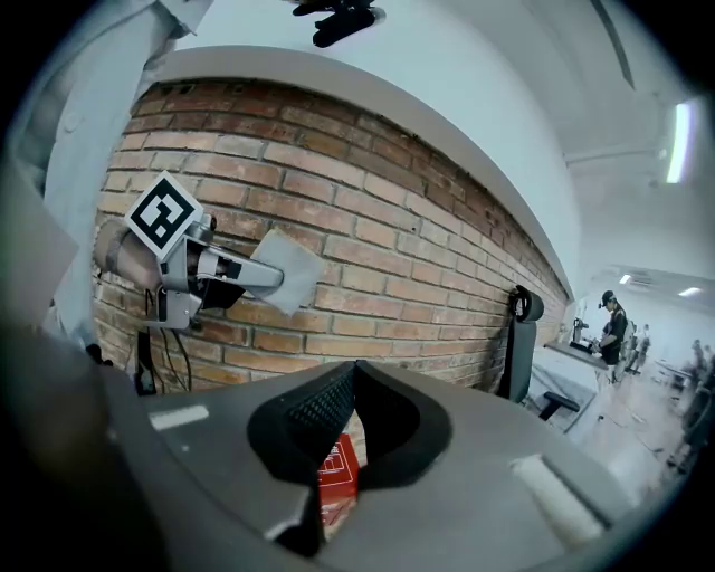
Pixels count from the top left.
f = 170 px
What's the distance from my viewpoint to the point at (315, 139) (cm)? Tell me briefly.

The depth is 32.3 centimetres.

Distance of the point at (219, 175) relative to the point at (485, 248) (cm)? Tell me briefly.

roughly 85.8 centimetres

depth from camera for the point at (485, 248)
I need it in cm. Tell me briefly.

The point at (485, 248) sits about 56.5 centimetres away.

